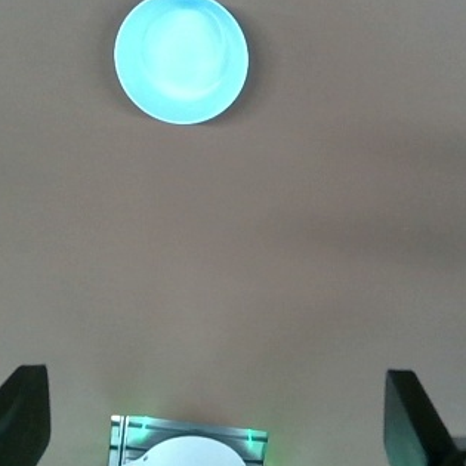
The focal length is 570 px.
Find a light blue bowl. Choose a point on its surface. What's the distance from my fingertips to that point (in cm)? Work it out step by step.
Where the fingertips would meet: pixel (221, 382), depth ≈ 16.4 cm
Light blue bowl: pixel (182, 56), depth ≈ 55.9 cm
Ahead = object depth − fingertip depth = 55.9 − 16.4 = 39.5 cm
Right of the fingertips ≈ -6.4 cm
Down from the fingertips ≈ -17.4 cm
Straight-line distance = √(ahead² + right² + down²) = √(39.5² + (-6.4)² + (-17.4)²) = 43.6 cm
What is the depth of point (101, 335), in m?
0.668
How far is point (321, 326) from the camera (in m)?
0.672
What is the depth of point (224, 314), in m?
0.663
